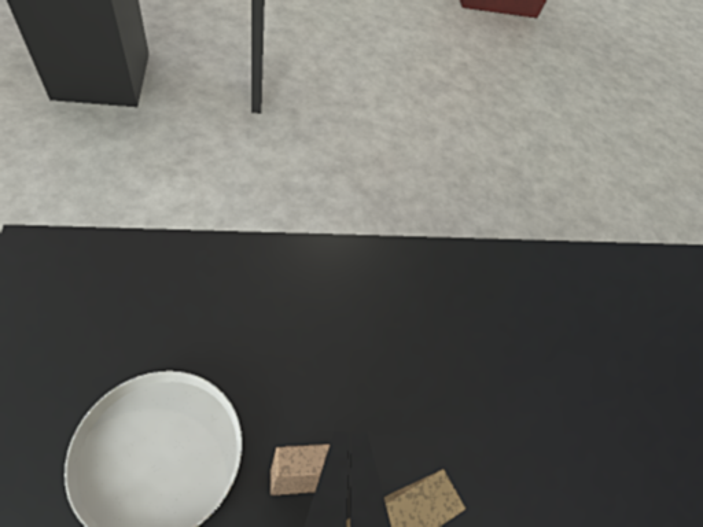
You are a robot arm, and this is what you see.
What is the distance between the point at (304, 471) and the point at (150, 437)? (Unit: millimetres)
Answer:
171
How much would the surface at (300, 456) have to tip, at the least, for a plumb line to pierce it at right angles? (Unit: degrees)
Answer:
0
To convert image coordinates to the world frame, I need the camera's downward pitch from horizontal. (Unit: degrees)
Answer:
56
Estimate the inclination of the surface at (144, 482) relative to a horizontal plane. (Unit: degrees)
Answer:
0
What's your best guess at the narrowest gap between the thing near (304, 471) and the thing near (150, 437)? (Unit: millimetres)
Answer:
28
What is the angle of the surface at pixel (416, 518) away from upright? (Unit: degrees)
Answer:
90
